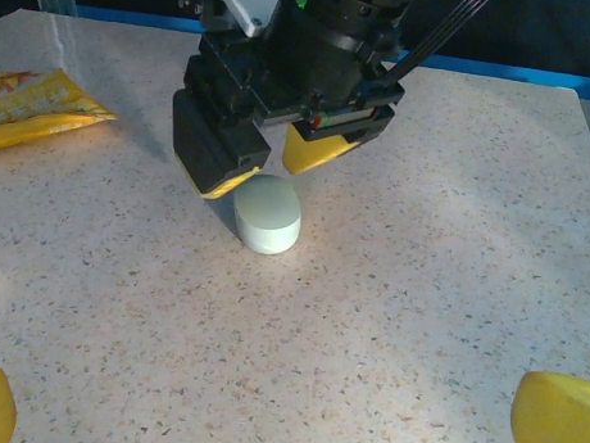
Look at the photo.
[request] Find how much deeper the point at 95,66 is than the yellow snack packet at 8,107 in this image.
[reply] 107 millimeters
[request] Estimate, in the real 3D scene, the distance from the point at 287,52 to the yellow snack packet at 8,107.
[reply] 306 millimeters
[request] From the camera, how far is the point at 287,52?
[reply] 235 millimeters
